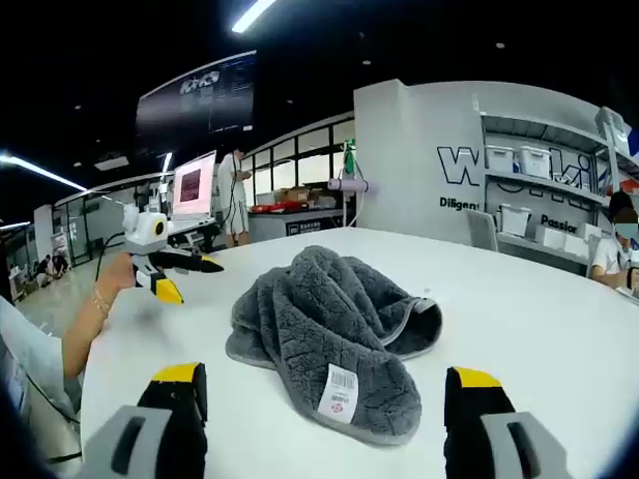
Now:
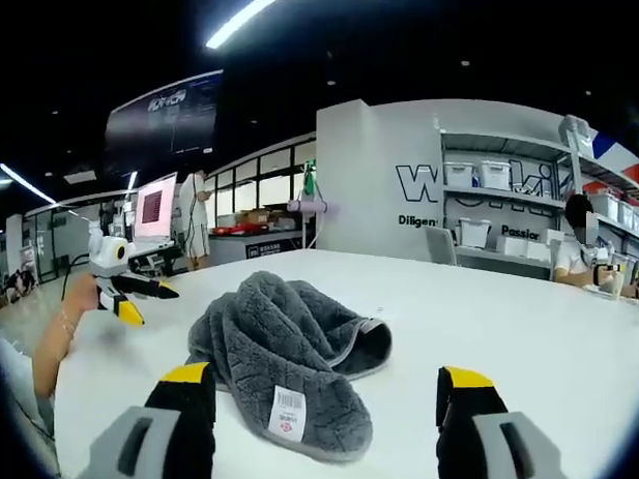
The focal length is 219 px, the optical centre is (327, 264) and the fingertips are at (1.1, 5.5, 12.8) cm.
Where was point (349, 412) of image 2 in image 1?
[402, 393]
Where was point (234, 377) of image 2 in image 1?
[284, 354]
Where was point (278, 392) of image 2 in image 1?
[332, 371]
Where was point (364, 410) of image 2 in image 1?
[415, 393]
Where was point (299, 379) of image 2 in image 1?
[354, 357]
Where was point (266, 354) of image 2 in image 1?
[322, 330]
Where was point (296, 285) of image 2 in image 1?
[349, 260]
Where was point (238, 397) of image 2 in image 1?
[288, 376]
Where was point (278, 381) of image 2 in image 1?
[332, 359]
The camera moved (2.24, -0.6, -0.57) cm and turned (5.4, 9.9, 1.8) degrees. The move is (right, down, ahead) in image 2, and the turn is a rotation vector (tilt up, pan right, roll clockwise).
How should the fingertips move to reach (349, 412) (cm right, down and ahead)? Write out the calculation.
In image 1: (402, 393)
Lens distortion: too large to triangulate
Depth by eye ≈ 16.7 cm
Right of the camera ≈ 2.1 cm
Down from the camera ≈ 13.6 cm
Offset = (right, down, depth) − fingertips = (2.1, 13.6, 16.7) − (1.1, 5.5, 12.8) = (1.0, 8.1, 3.9) cm
Between the fingers? no
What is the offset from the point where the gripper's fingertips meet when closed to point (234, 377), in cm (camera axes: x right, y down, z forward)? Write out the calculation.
In image 1: (284, 354)
Lens distortion: too large to triangulate
Depth by eye ≈ 18.0 cm
Right of the camera ≈ -9.1 cm
Down from the camera ≈ 11.1 cm
Offset = (right, down, depth) − fingertips = (-9.1, 11.1, 18.0) − (1.1, 5.5, 12.8) = (-10.2, 5.6, 5.2) cm
Between the fingers? no
